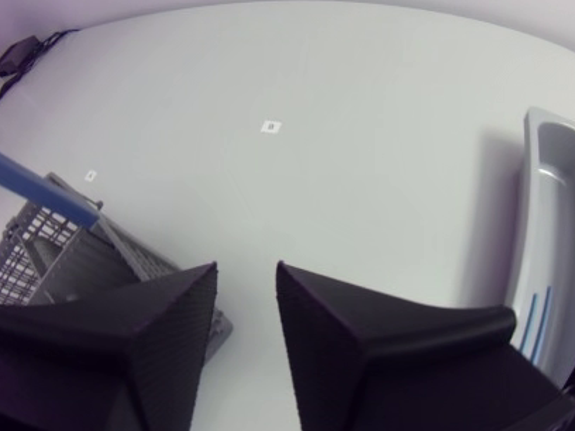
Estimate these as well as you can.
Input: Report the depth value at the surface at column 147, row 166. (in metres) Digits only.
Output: 0.329
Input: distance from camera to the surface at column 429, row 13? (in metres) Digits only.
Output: 0.352
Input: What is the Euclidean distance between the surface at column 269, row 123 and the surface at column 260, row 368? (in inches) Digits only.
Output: 9.1
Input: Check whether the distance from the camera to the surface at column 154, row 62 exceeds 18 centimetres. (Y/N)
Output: Y
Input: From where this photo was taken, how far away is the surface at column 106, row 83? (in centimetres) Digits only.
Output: 43.6
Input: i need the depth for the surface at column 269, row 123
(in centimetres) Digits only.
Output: 31.9
